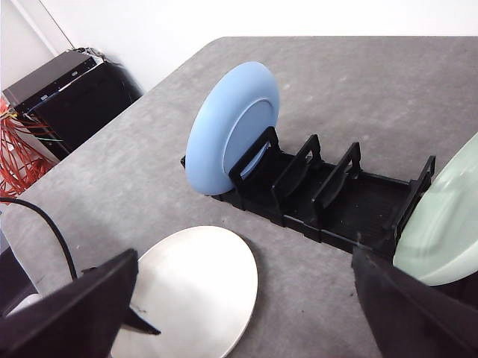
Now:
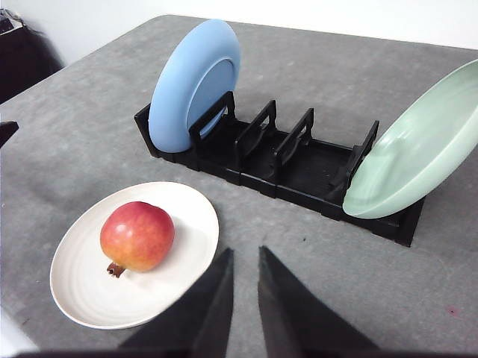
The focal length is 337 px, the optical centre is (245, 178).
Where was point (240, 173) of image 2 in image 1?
[283, 215]
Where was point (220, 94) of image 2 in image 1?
[260, 132]
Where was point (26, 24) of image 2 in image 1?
[107, 59]
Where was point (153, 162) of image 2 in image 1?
[203, 200]
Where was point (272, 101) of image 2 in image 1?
[314, 136]
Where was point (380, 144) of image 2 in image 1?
[440, 179]
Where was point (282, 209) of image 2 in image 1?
[328, 256]
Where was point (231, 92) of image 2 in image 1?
[272, 127]
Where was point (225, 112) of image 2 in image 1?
[270, 146]
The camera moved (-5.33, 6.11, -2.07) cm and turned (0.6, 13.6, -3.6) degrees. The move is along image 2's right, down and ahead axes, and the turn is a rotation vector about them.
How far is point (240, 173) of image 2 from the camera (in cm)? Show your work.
Same point in image 1: (283, 215)
Lens distortion: small
Corrected for the turn = (283, 215) rotated by (-0.6, -13.6, 3.6) degrees = (200, 218)
Parallax in y = 218 - 173 = 45 px
Pixels from centre = 218 - 178 = 40 px
Depth = (focal length × move down - pixels from centre × move ahead) / parallax = (337 × 6.11 - 40 × (-2.07)) / 45 = (2059.07 - (-82.8)) / 45 = 2141.87 / 45 = 47.6 cm
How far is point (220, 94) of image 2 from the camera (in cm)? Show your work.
Same point in image 1: (260, 132)
Lens distortion: small
Corrected for the turn = (260, 132) rotated by (-0.6, -13.6, 3.6) degrees = (182, 133)
Parallax in y = 133 - 94 = 39 px
Pixels from centre = 133 - 178 = -45 px
Depth = (focal length × move down - pixels from centre × move ahead) / parallax = (337 × 6.11 - (-45) × (-2.07)) / 39 = (2059.07 - 93.15) / 39 = 1965.92 / 39 = 50.4 cm
